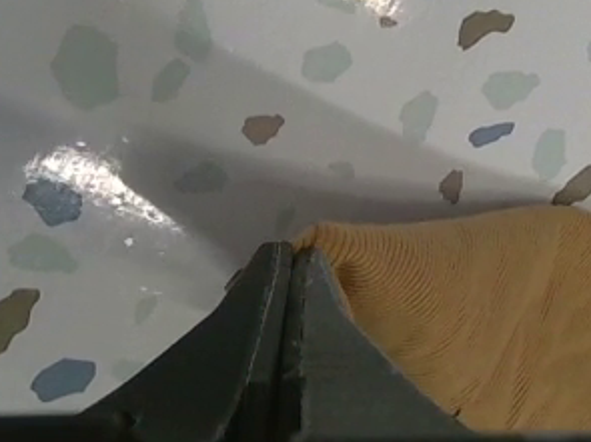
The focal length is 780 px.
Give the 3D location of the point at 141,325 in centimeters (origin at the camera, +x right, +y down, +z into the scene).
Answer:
(-4.0, 2.7, 21.0)

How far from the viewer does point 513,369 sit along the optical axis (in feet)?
0.883

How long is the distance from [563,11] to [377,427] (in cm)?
21.6

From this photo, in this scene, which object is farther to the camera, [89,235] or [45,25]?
[89,235]

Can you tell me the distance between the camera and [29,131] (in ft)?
0.579

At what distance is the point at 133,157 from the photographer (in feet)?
0.621

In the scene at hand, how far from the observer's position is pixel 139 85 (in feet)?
0.596

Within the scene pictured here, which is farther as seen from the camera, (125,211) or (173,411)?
(125,211)

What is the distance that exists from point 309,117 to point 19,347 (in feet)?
0.302

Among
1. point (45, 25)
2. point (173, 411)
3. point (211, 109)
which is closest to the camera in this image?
point (173, 411)

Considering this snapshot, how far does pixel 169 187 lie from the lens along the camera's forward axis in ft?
0.644

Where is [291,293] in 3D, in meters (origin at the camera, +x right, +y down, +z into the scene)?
(-0.001, 0.011, 0.120)

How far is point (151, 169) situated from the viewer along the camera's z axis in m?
0.192

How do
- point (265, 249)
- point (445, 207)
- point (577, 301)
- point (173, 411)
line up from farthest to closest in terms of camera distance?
point (577, 301) > point (445, 207) > point (265, 249) > point (173, 411)

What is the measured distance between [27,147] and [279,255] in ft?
0.240

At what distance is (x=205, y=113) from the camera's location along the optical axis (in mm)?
191

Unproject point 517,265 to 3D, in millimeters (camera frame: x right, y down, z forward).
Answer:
(70, 14, 245)

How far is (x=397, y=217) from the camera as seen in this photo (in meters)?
0.231

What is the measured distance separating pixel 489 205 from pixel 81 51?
13.4 centimetres

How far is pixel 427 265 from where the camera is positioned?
21.3cm

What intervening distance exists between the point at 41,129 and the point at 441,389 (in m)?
0.144

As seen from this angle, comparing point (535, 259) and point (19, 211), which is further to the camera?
point (535, 259)

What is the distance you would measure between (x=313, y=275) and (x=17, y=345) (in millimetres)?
104
